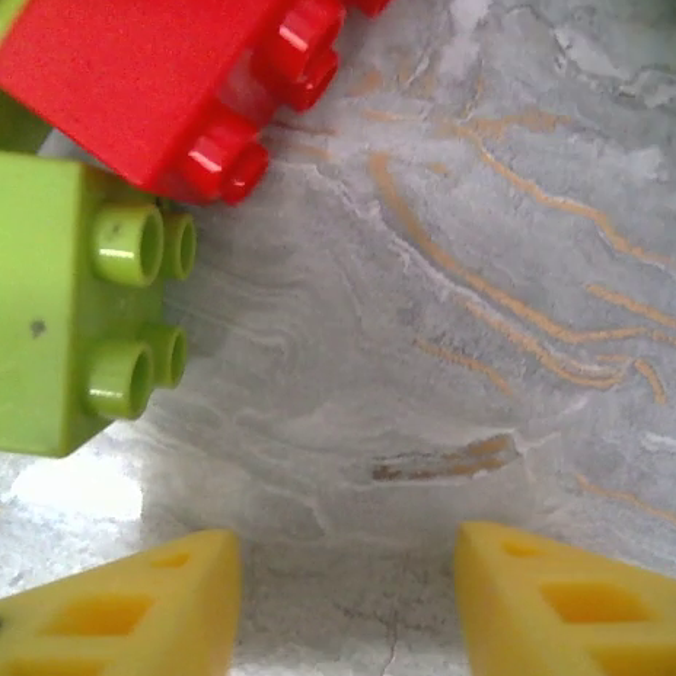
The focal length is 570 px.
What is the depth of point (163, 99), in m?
0.054
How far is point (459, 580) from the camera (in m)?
0.089
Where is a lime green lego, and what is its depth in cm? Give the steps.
Position in the image: (32, 262)
Opposite edges: (25, 452), (48, 160)
Apparent size = √((48 − 25)² + (452 − 160)²) = 293 px
Real size ≈ 3.0 cm
Distance = focal length × real size / apparent size = 570 × 3.0 / 293 = 5.8 cm
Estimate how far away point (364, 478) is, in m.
0.094
